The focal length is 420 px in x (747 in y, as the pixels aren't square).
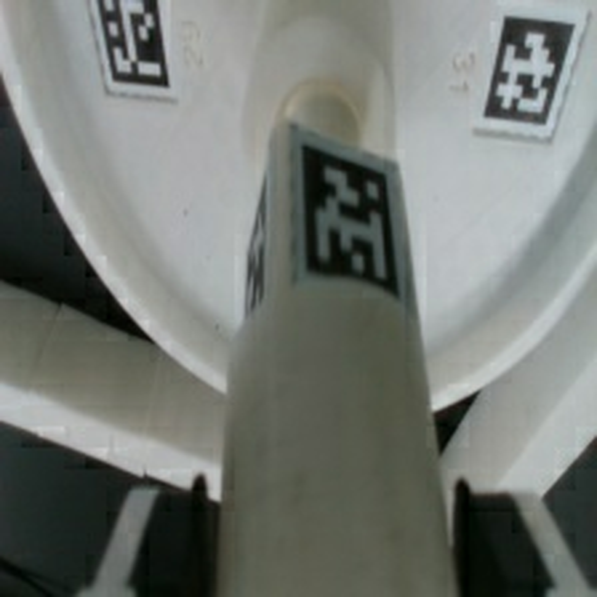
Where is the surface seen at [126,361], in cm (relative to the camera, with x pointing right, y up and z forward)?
(-8.4, -1.8, 20.2)

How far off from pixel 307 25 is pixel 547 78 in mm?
78

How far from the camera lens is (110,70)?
14.3 centimetres

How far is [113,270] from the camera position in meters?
0.168

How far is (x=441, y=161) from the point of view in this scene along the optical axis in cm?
14.8

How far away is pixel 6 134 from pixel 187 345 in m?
0.084

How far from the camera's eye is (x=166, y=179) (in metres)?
0.162

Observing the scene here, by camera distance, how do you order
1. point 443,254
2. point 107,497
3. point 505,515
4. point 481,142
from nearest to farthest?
1. point 505,515
2. point 481,142
3. point 443,254
4. point 107,497

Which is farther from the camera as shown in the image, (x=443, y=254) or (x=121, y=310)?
(x=121, y=310)

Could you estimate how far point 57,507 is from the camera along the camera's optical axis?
30.2 cm

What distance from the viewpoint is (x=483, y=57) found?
5.13 inches

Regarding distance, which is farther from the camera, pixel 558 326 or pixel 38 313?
pixel 38 313

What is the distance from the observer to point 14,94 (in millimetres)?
139

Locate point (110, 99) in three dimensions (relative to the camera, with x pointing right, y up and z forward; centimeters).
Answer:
(-6.7, 3.8, 14.8)

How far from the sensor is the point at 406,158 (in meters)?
0.149

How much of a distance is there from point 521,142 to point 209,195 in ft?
0.367

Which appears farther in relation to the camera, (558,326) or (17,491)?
(17,491)

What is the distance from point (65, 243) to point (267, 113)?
0.392 feet

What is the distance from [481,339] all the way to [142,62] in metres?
0.143

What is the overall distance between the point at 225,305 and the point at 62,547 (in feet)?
0.777

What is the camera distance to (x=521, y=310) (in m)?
0.165

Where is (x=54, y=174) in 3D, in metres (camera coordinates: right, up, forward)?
(-0.088, 0.024, 0.149)

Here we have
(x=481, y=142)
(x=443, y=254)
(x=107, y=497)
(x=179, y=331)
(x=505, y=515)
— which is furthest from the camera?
(x=107, y=497)
